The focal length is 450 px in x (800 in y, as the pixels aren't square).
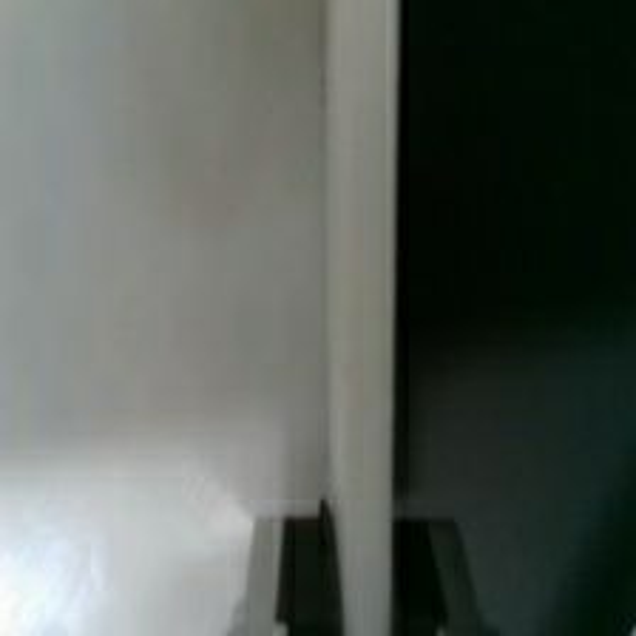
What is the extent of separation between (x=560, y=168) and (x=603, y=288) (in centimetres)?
1.8

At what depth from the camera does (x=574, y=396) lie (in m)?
0.100

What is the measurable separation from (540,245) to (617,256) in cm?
1.7

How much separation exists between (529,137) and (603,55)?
17 millimetres

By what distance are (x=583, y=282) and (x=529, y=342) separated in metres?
0.013

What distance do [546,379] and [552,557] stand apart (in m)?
0.025

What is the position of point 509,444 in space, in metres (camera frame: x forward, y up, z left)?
(0.098, -0.016, -0.041)

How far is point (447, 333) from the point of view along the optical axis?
77 millimetres

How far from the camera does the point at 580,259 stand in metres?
0.095

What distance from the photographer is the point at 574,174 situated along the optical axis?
0.093 metres

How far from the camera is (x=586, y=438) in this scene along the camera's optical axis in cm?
10.2

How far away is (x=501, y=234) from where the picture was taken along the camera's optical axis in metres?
0.093

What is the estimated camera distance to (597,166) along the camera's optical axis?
93mm

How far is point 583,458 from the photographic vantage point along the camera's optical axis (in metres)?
0.102

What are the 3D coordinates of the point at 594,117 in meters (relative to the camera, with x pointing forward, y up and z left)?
(0.091, 0.022, -0.055)

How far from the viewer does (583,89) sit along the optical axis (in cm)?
9.0

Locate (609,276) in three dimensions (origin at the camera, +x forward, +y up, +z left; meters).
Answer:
(0.096, 0.004, -0.061)

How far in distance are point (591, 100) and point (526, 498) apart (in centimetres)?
5.0
